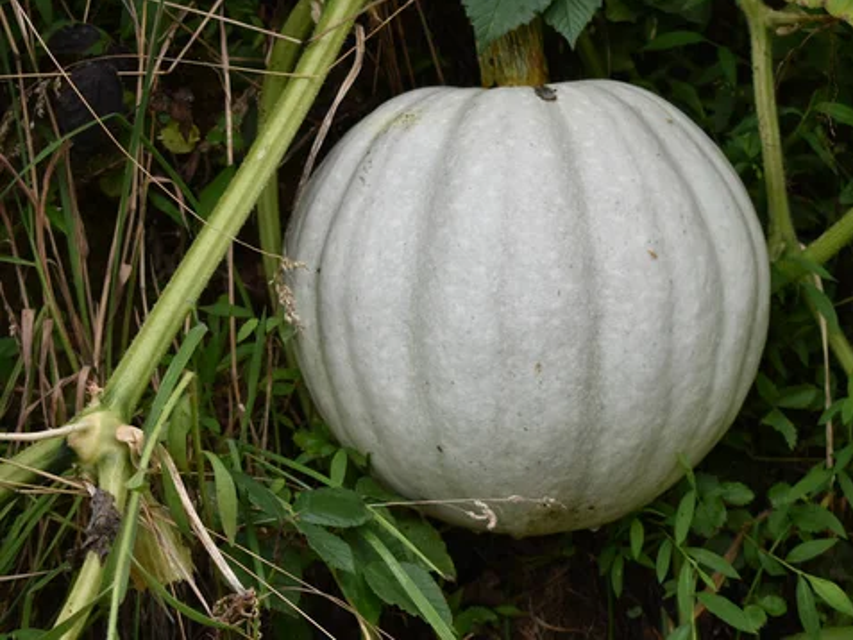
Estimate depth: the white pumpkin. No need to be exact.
~1.2 m.
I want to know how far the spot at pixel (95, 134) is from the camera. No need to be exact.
~1.4 m.
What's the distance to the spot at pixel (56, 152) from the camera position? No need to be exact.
~1.4 m.
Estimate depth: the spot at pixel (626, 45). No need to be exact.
~1.5 m.
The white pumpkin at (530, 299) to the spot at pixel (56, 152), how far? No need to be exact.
~0.4 m.
